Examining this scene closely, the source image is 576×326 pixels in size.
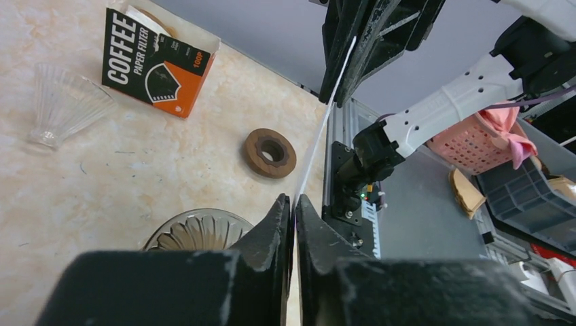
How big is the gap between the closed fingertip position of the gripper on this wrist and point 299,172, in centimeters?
41.7

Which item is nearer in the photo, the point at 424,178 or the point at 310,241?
the point at 310,241

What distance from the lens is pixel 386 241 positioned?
0.587 m

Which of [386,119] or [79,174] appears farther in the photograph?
[386,119]

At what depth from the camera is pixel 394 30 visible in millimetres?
171

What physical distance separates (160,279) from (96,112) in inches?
18.66

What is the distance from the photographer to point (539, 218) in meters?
0.903

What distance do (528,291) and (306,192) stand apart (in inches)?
26.47

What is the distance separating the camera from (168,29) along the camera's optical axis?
0.413m

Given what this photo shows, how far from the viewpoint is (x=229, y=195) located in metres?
0.457

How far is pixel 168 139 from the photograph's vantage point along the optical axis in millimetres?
455

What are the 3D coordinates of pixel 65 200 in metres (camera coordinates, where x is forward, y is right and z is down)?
(0.339, -0.265, 0.043)

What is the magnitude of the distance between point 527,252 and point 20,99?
121.4cm

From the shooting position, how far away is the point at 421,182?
30.88 inches

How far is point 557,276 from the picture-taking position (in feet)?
2.717

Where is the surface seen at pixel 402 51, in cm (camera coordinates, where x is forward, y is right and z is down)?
(18.1, 6.8, -6.9)

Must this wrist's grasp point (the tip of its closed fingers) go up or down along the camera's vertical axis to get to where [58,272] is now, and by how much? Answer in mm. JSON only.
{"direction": "down", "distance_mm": 94}

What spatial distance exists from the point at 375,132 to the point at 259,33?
1.344 feet

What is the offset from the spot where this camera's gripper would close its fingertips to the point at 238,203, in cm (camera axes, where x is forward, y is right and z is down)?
(31.0, -8.4, 4.4)

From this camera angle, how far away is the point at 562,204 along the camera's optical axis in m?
0.841

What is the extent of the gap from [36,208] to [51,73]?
20.8 cm

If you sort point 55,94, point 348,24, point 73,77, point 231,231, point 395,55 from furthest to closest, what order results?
1. point 73,77
2. point 55,94
3. point 231,231
4. point 395,55
5. point 348,24

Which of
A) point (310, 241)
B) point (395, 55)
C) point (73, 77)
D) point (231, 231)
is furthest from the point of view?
point (73, 77)

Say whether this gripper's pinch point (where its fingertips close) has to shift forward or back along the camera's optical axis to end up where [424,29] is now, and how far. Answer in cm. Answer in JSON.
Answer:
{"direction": "forward", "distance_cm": 2.4}

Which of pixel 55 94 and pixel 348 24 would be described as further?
pixel 55 94

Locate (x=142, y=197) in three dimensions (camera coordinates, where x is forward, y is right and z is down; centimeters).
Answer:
(38.7, -19.8, 4.6)

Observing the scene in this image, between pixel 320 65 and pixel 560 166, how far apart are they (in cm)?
118.0
